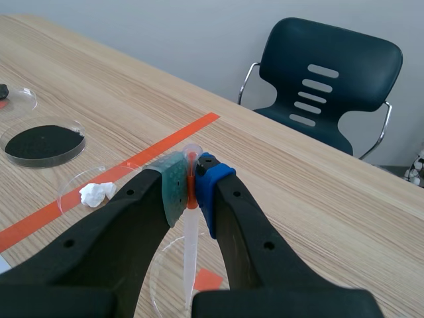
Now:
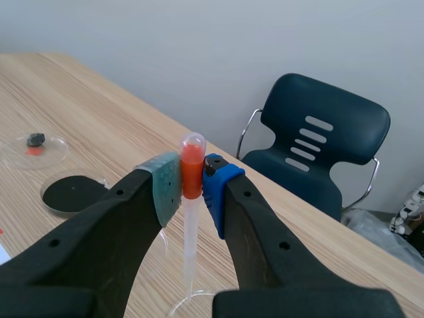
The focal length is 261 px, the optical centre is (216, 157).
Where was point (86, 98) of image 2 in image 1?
[60, 53]
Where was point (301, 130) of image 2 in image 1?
[304, 81]
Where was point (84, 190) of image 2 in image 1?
[55, 139]
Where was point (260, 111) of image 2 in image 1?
[258, 65]
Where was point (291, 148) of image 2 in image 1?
[295, 103]
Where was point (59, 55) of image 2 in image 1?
[30, 15]
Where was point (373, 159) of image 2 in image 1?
[385, 103]
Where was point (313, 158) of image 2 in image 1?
[319, 111]
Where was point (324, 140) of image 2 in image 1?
[329, 90]
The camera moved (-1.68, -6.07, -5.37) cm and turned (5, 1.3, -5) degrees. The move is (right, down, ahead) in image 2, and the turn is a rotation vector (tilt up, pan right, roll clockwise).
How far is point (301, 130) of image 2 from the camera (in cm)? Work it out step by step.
Same point in image 1: (304, 81)
Lens distortion: small
Corrected for the turn = (304, 81) rotated by (-5, -1.3, 5) degrees = (301, 113)
Disparity in y = 113 − 130 = -17 px
Pixels from centre = 113 − 157 = -44 px
Depth = (focal length × move down − pixels from centre × move ahead) ÷ disparity = (261 × (-6.07) − (-44) × (-5.37)) ÷ (-17) = (-1584.27 − 236.28) ÷ (-17) = -1820.55 ÷ (-17) = 107.1 cm
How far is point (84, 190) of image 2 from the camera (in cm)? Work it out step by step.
Same point in image 1: (55, 139)
Lens distortion: small
Corrected for the turn = (55, 139) rotated by (-5, -1.3, 5) degrees = (49, 147)
Disparity in y = 147 − 190 = -43 px
Pixels from centre = 147 − 157 = -10 px
Depth = (focal length × move down − pixels from centre × move ahead) ÷ disparity = (261 × (-6.07) − (-10) × (-5.37)) ÷ (-43) = (-1584.27 − 53.7) ÷ (-43) = -1637.97 ÷ (-43) = 38.1 cm
